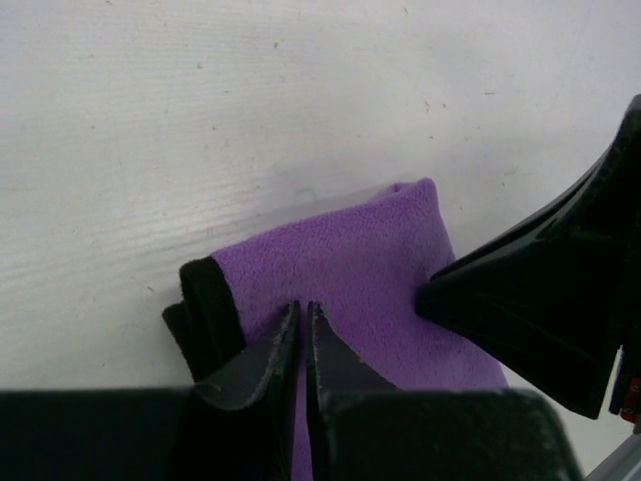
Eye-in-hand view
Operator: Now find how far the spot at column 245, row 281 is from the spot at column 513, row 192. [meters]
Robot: 0.212 m
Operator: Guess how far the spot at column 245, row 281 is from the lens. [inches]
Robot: 5.6 in
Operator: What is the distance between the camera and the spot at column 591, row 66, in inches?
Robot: 13.5 in
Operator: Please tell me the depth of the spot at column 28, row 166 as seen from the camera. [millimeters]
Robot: 149 mm
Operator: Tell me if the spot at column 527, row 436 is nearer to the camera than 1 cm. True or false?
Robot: False
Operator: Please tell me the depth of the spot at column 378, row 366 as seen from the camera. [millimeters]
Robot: 170 mm
